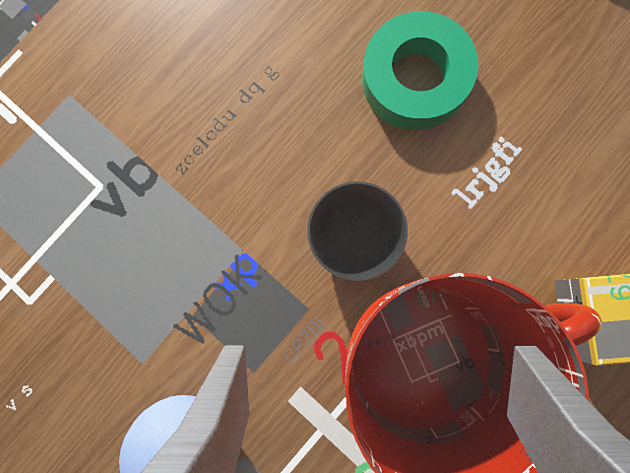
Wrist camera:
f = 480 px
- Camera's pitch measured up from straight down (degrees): 8°
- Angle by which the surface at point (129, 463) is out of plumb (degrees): 54°
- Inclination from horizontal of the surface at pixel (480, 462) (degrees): 89°
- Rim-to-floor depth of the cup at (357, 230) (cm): 3 centimeters
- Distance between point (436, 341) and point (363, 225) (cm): 8 centimeters
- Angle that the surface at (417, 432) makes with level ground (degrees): 84°
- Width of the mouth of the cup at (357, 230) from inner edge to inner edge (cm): 5 centimeters
